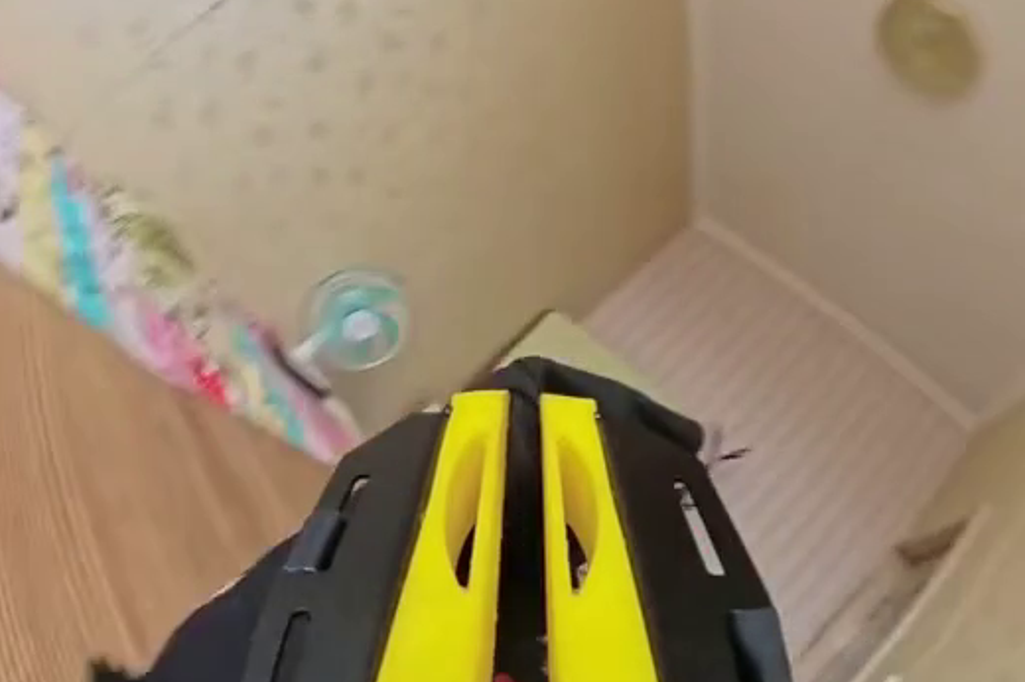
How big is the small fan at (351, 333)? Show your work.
Physical size ≈ 36.6 cm
Endpoints: (340, 371), (371, 271)
Size in pixels = √((371 − 340)² + (371 − 271)²) = 105 px
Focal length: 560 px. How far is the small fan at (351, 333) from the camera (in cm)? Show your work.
Distance = focal length × physical size / size in pixels = 560 × 36.6 / 105 = 195.2 cm
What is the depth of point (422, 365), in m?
2.651
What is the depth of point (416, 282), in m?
2.287
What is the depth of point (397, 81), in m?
1.640
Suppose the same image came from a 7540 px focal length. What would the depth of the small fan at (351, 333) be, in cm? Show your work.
Distance = focal length × physical size / size in pixels = 7540 × 36.6 / 105 = 2628.2 cm
